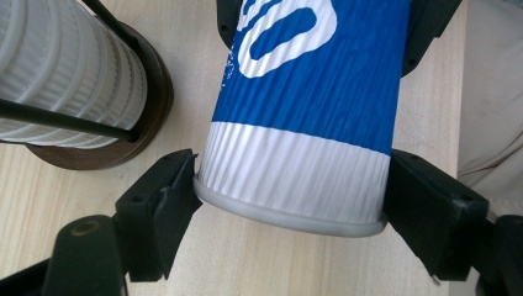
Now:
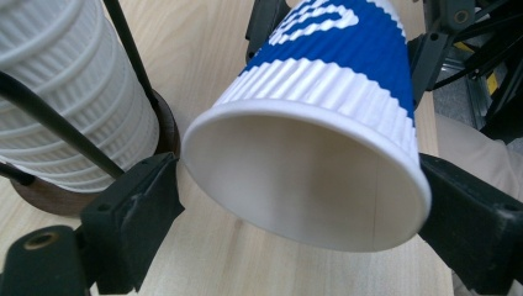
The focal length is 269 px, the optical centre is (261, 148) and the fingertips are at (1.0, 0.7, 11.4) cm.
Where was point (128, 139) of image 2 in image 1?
[126, 105]
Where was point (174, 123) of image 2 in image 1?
[160, 64]
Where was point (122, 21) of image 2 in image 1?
out of view
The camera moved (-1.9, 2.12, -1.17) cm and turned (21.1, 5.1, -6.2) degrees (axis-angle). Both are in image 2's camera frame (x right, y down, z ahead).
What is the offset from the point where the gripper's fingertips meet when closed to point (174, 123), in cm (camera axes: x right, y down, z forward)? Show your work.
In image 1: (160, 64)
Lens distortion: small
With the camera's turn undone = (160, 64) rotated by (-21.1, -5.1, 6.2) degrees = (142, 153)
Disparity in x = 142 − 174 = -32 px
Pixels from centre = 142 − 261 = -119 px
Depth = (focal length × move right − pixels from centre × move ahead) ÷ disparity = (269 × (-1.9) − (-119) × (-1.17)) ÷ (-32) = (-511.1 − 139.23) ÷ (-32) = -650.33 ÷ (-32) = 20.3 cm
Right of the camera = (x − centre x) × depth ÷ focal length = (174 − 261) × 20.3 ÷ 269 = -6.6 cm
Down from the camera = (y − centre y) × depth ÷ focal length = (123 − 148) × 20.3 ÷ 269 = -1.9 cm
From the fingertips = (right, down, depth) − fingertips = (-6.6, -1.9, 20.3) − (1.0, 0.7, 11.4) = (-7.6, -2.6, 8.9) cm
Is that point where the fingertips would close? no
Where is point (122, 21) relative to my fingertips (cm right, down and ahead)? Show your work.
In image 1: out of view, so can't triangulate
Depth ≈ 13.6 cm
Right of the camera = (x − centre x) × depth ÷ focal length = (122 − 261) × 13.6 ÷ 269 = -7.0 cm
Down from the camera = (y − centre y) × depth ÷ focal length = (21 − 148) × 13.6 ÷ 269 = -6.4 cm
From the fingertips = (right, down, depth) − fingertips = (-7.0, -6.4, 13.6) − (1.0, 0.7, 11.4) = (-8.0, -7.1, 2.2) cm
Is that point where the fingertips would close? no
